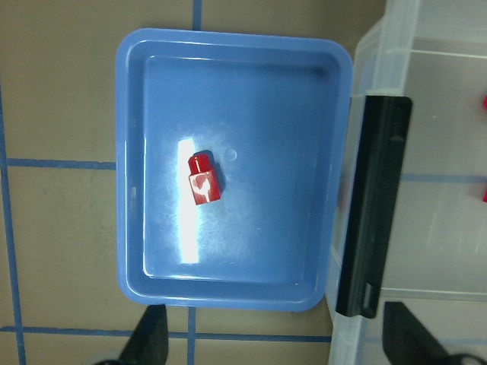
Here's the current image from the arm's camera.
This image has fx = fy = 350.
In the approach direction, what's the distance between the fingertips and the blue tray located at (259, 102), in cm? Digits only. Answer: 28.0
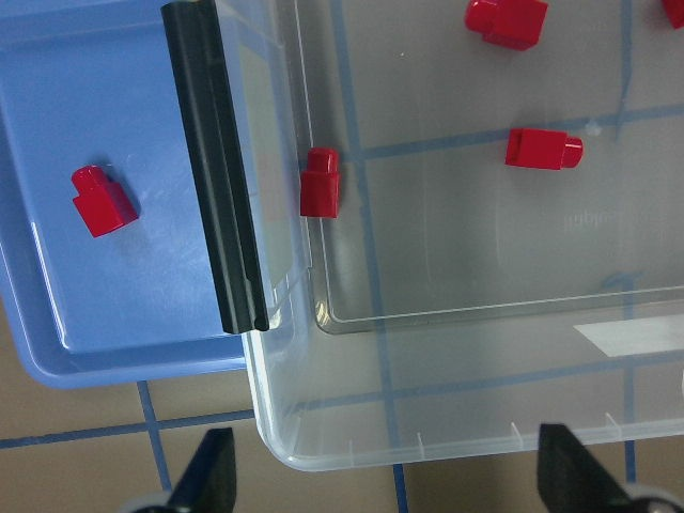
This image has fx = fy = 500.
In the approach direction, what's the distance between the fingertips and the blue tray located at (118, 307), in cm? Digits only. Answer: 30.1
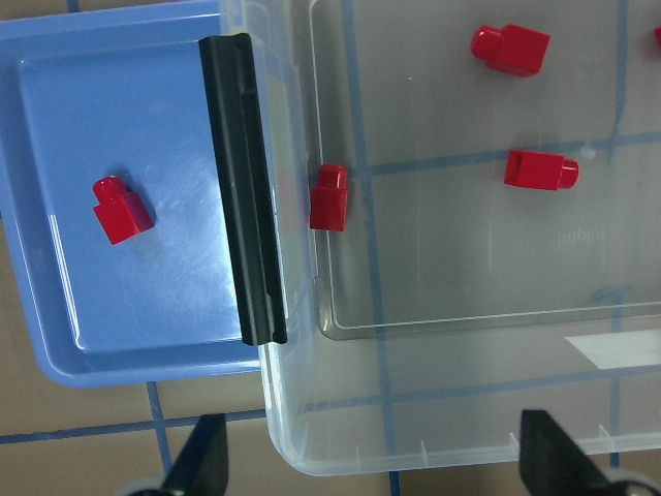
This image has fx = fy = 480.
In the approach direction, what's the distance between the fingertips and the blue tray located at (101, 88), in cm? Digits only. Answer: 28.6
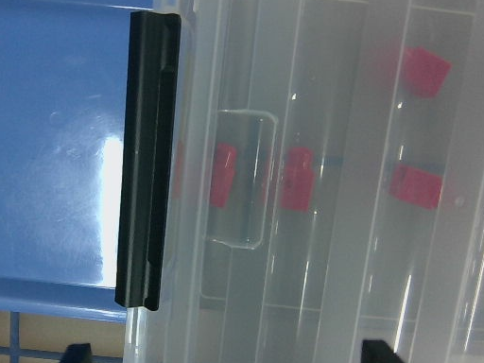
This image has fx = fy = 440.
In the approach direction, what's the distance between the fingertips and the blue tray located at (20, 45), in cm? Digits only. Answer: 28.0
